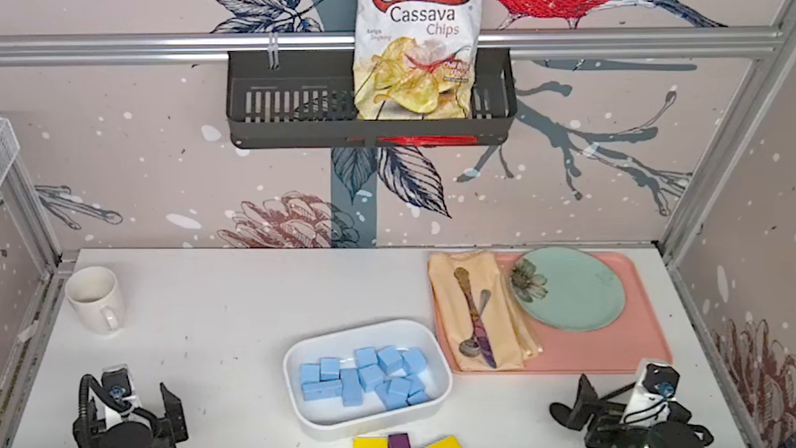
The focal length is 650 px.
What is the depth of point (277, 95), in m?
0.952
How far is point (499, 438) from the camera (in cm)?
96.4
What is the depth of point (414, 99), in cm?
88.0
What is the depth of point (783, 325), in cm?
97.4
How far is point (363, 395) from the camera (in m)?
1.023
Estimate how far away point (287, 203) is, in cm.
119.8
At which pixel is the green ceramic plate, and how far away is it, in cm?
(569, 289), 114.9 cm
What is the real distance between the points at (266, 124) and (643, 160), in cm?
66.0
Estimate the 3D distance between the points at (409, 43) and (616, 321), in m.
0.576
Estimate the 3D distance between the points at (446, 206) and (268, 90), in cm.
42.6
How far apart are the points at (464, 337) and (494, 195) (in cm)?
28.6
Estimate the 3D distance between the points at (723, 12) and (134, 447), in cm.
98.3
